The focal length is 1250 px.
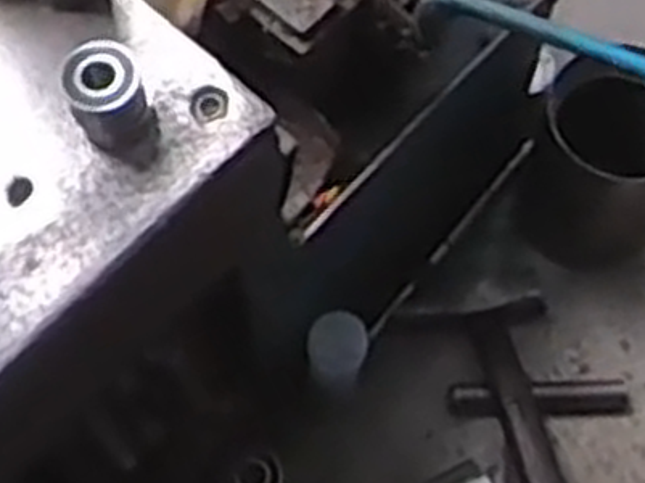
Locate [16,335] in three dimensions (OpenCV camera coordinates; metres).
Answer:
(-0.143, 0.044, 0.595)

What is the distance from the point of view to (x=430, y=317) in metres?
1.032

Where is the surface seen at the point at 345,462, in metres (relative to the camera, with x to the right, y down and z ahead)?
(0.018, 0.177, 1.029)

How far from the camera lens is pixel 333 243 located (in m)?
1.038

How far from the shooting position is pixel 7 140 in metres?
0.742

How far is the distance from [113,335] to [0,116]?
0.216 m

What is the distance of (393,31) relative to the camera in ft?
2.575

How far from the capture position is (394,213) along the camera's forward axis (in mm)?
1056

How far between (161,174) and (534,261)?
1.719 ft

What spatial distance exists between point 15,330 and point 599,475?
56.5cm

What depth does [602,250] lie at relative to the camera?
107.3 cm

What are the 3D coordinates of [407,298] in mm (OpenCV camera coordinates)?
(71, 47, 1054)

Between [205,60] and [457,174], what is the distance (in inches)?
17.85

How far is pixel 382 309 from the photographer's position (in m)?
1.061

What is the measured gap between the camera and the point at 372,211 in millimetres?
1051

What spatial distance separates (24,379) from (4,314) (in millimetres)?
287

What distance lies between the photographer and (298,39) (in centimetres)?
75.6

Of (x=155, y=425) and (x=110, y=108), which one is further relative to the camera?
(x=155, y=425)

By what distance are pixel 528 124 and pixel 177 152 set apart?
19.38 inches
